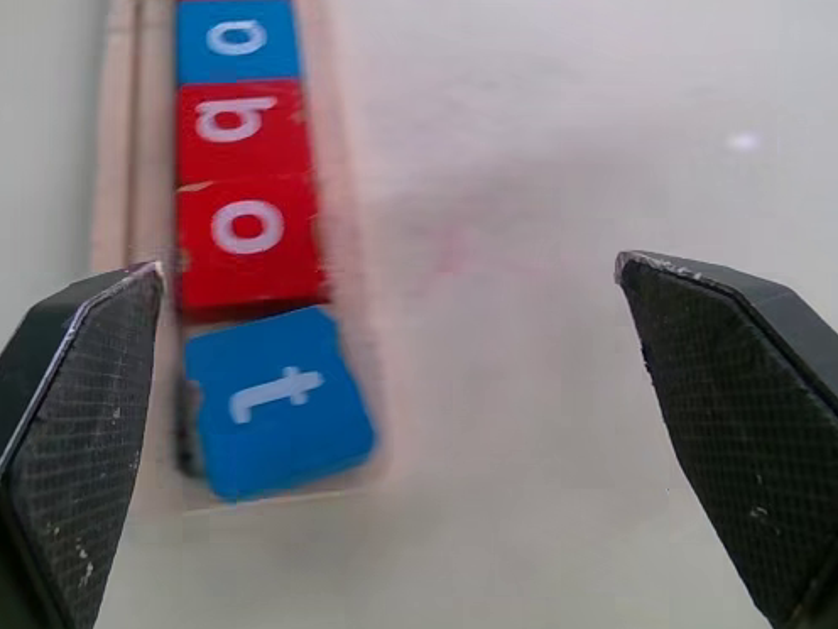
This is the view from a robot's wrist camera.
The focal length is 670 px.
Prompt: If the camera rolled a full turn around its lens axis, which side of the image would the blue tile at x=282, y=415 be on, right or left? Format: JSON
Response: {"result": "left"}

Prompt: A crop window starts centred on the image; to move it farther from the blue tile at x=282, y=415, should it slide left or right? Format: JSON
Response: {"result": "right"}

